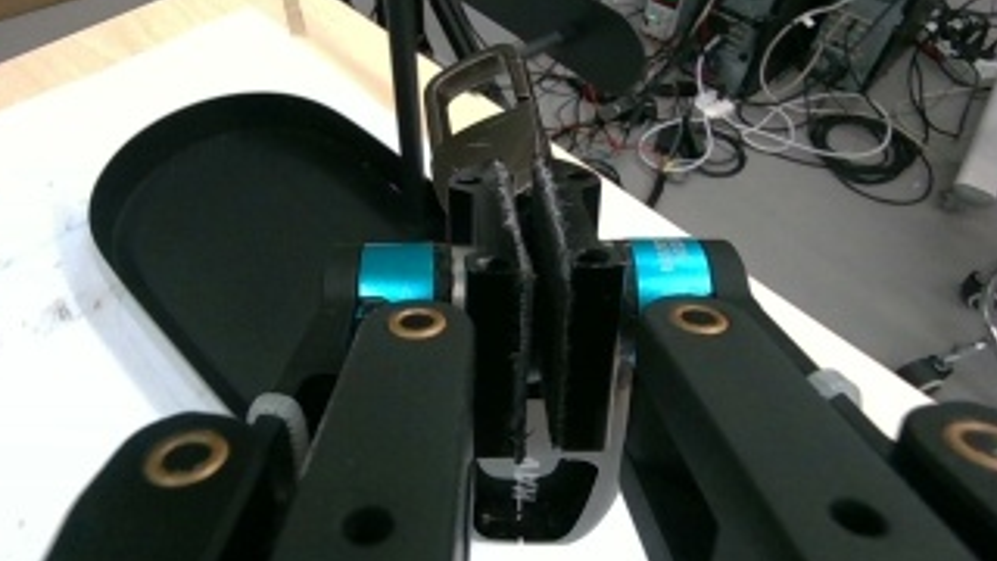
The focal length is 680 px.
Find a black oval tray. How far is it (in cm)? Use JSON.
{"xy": [207, 216], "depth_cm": 39.0}
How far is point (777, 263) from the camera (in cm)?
122.7
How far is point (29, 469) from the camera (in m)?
0.30
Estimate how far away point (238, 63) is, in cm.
50.3
